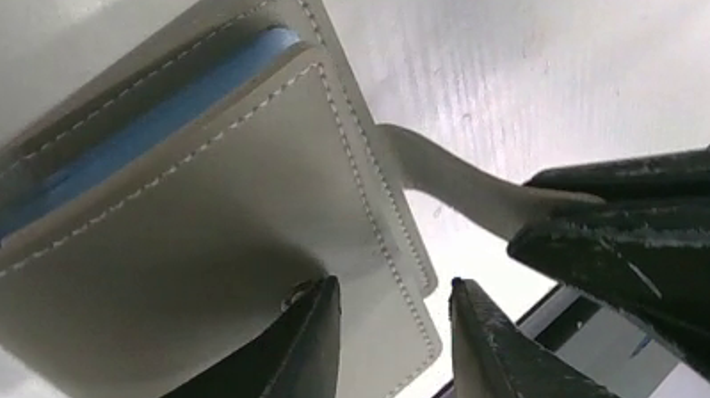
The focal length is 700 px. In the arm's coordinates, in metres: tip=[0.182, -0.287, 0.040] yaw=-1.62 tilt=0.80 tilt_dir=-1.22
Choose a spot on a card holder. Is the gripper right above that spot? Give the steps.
Card holder: at (120, 279)
Spot straight below the gripper: (342, 268)
Gap right in the image ≈ -0.046 m
Gap up in the image ≈ 0.021 m
Image right, in the arm's axes = (cos(yaw), sin(yaw)) = (cos(-1.62), sin(-1.62)) = (-0.049, -0.999)
Image up, in the arm's axes = (-sin(yaw), cos(yaw)) = (0.999, -0.049)
Move = gap right · image right + gap up · image up = -0.046 · (-0.049, -0.999) + 0.021 · (0.999, -0.049) = (0.023, 0.045) m
New position = tip + move = (0.182, -0.287) + (0.023, 0.045) = (0.205, -0.242) m
Length of the move = √(0.023² + 0.045²) = 0.051 m
Lined up (within 0.02 m)? 0.051 ≥ 0.02, so no
